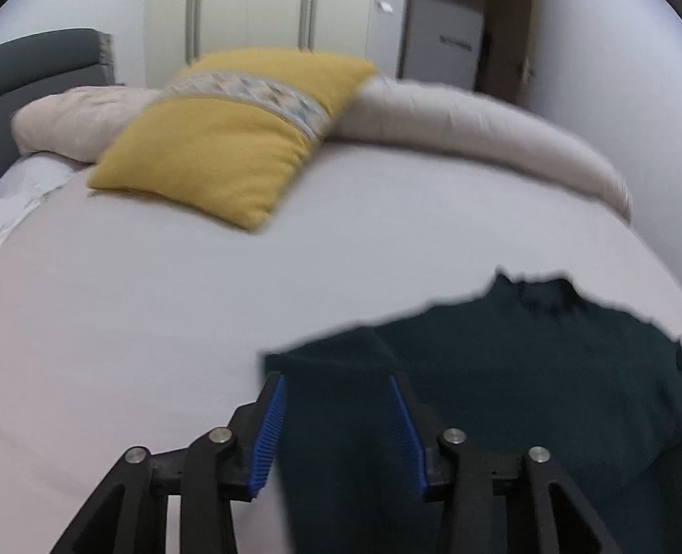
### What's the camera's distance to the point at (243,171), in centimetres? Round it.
Estimated at 33 cm.

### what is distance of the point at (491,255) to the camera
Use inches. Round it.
12 in from the camera.

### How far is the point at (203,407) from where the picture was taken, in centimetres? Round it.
Roughly 16 cm from the viewpoint.

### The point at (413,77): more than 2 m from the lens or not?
Yes

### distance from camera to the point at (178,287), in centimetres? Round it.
Estimated at 24 cm.

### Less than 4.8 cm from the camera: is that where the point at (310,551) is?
No

